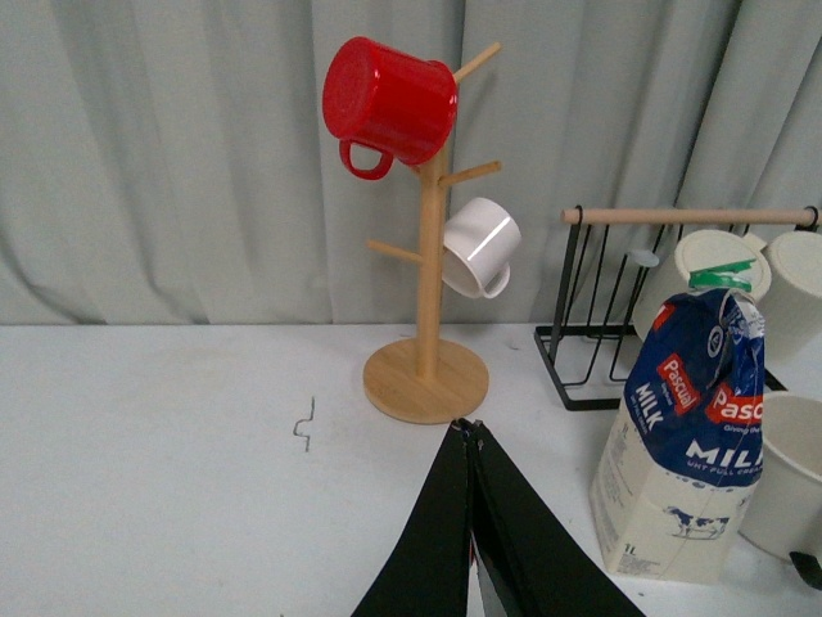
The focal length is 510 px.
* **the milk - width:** 9.0 centimeters
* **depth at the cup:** 32.8 centimeters
